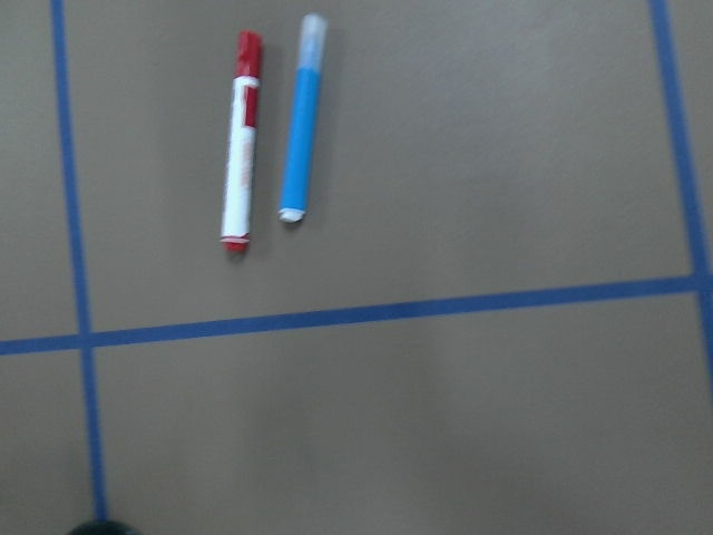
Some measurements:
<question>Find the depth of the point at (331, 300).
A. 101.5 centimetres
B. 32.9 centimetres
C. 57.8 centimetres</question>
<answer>B.</answer>
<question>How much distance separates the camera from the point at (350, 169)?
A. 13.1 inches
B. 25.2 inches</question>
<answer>A.</answer>
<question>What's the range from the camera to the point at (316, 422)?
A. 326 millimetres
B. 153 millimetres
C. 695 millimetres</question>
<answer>A.</answer>
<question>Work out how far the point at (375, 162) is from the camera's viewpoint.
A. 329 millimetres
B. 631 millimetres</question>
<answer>A.</answer>
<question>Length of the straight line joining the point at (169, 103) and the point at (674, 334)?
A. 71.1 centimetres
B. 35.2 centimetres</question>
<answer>B.</answer>
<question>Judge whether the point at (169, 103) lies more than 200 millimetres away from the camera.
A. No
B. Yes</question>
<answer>B.</answer>
